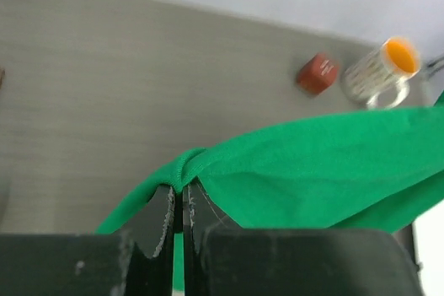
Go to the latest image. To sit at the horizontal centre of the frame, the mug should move left.
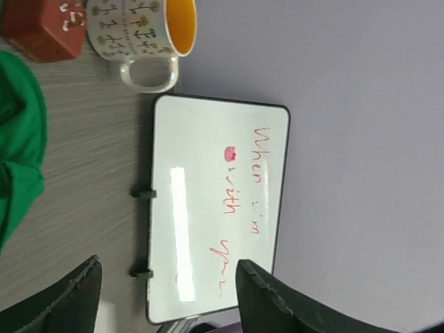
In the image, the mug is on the left.
